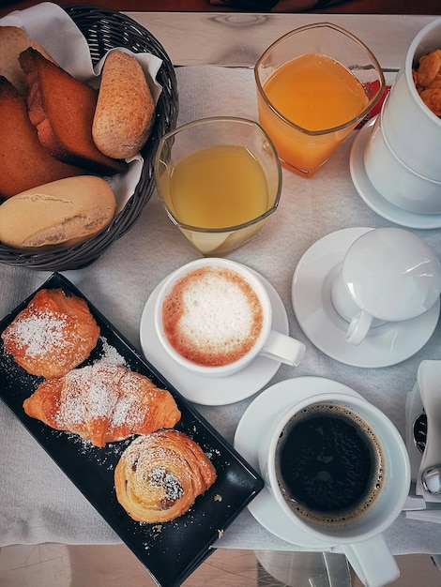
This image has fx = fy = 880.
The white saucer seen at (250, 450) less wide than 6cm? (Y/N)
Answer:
N
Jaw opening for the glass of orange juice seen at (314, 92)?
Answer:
roughly 10.0cm
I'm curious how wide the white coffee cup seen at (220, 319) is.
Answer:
roughly 9.3cm
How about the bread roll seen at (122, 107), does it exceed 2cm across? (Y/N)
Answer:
Y
